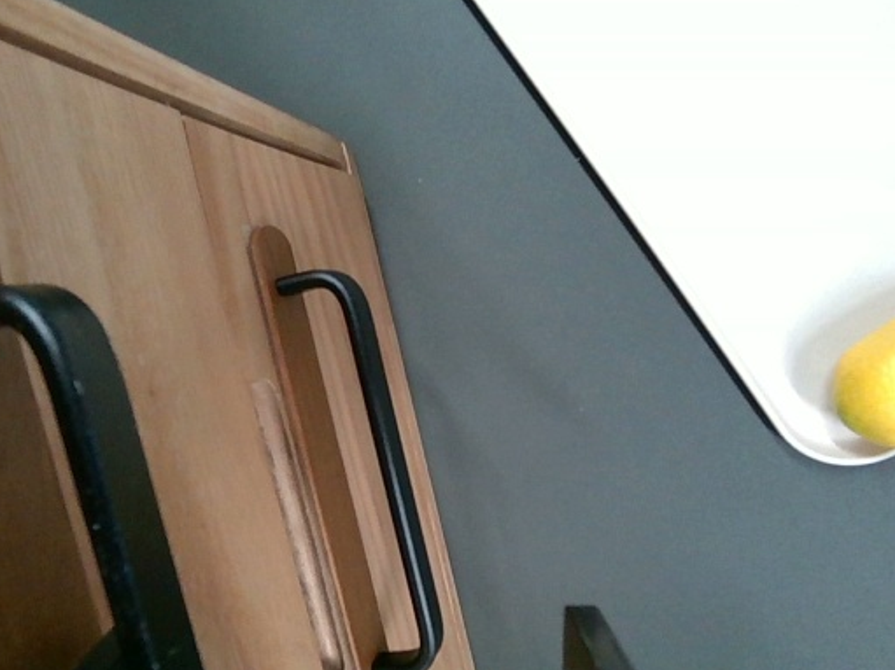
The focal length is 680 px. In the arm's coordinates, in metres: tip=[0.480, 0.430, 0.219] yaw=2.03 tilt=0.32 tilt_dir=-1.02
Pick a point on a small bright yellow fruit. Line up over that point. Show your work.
Small bright yellow fruit: pixel (892, 390)
Going straight down, the gripper lands at: (517, 416)
Error right in the picture ≈ 0.163 m
Error up in the picture ≈ 0.027 m
Picture right, in the arm's axes = (cos(yaw), sin(yaw)) = (cos(2.03), sin(2.03)) = (-0.443, 0.896)
Picture up, in the arm's axes = (-sin(yaw), cos(yaw)) = (-0.896, -0.443)
Move = error right * picture right + error up * picture up = 0.163 * (-0.443, 0.896) + 0.027 * (-0.896, -0.443) = (-0.096, 0.134) m
New position = tip + move = (0.480, 0.430) + (-0.096, 0.134) = (0.384, 0.564) m
Distance to move = sqrt((-0.096)^2 + 0.134^2) = 0.165 m
Lined up already (within 0.02 m)? 0.165 >= 0.02, so no
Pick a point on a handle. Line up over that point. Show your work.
Handle: pixel (389, 665)
Going straight down, the gripper lands at: (517, 416)
Error right in the picture ≈ -0.032 m
Error up in the picture ≈ -0.080 m
Picture right, in the arm's axes = (cos(yaw), sin(yaw)) = (cos(2.03), sin(2.03)) = (-0.443, 0.896)
Picture up, in the arm's axes = (-sin(yaw), cos(yaw)) = (-0.896, -0.443)
Move = error right * picture right + error up * picture up = -0.032 * (-0.443, 0.896) + (-0.080) * (-0.896, -0.443) = (0.086, 0.007) m
New position = tip + move = (0.480, 0.430) + (0.086, 0.007) = (0.566, 0.437) m
Distance to move = sqrt(0.086^2 + 0.007^2) = 0.086 m
Lined up already (within 0.02 m)? 0.086 >= 0.02, so no
